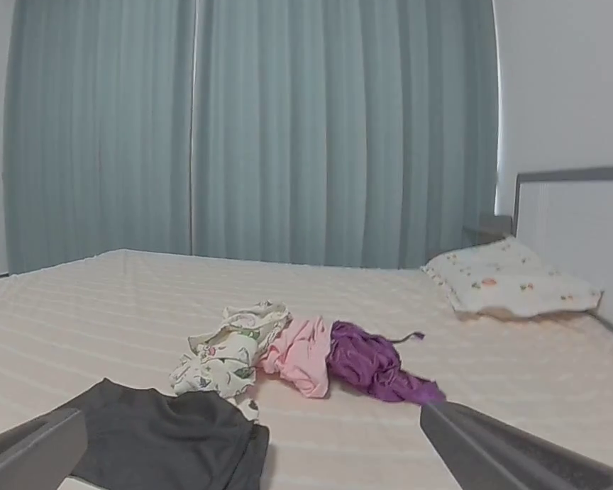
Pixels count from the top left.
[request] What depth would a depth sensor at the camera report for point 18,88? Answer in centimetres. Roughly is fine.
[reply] 207
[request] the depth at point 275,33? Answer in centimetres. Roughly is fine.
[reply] 187
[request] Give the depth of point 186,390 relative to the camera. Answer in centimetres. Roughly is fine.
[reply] 54
